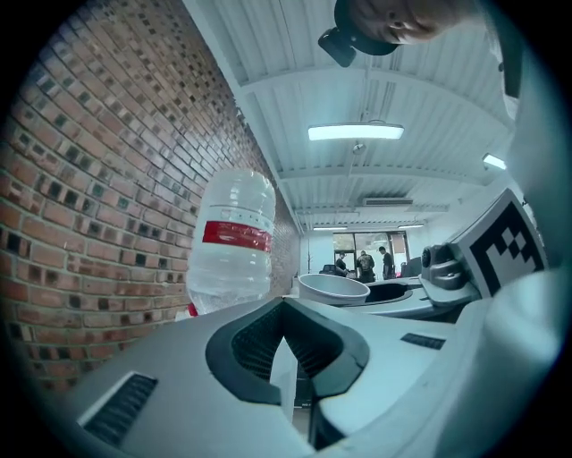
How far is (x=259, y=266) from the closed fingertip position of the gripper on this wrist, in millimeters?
227

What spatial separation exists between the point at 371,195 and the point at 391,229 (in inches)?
76.27

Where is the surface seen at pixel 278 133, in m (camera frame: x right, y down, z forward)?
(-0.115, -1.376, 1.784)

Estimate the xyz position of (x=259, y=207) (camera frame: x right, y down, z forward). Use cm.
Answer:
(-7.0, -4.7, 35.0)

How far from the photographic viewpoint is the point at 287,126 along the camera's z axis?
1664 millimetres

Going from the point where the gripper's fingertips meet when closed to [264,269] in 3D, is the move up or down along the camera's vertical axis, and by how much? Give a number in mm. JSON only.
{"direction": "down", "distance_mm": 60}

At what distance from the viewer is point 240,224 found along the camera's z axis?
30.5 cm

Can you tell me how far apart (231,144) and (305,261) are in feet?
12.455

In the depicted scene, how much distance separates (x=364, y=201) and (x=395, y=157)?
1.299 m

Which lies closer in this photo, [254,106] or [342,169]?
[254,106]

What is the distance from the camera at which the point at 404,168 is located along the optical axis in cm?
201.4

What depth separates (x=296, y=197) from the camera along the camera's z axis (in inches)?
135.85

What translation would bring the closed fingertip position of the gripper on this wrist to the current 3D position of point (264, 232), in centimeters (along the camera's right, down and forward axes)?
(-6.3, -3.7, 24.0)

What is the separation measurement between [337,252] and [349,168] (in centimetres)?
280.3

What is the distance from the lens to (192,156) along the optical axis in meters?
0.606

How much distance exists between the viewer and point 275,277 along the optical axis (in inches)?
80.34

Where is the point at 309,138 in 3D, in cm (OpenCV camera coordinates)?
(27.4, -102.2, 139.9)

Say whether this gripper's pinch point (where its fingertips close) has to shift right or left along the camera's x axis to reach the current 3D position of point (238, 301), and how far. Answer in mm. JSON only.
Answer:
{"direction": "left", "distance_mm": 114}

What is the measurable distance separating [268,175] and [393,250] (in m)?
4.771

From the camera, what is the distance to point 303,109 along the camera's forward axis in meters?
1.402

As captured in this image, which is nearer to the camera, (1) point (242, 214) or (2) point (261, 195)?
(1) point (242, 214)

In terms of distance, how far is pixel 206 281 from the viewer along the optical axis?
25.7 cm

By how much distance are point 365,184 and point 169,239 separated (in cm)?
335.2

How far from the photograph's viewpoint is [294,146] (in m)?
2.004

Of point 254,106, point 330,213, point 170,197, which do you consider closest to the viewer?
point 170,197

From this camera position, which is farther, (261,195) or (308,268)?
(308,268)

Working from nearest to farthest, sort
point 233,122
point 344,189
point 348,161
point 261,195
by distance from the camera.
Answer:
point 261,195
point 233,122
point 348,161
point 344,189
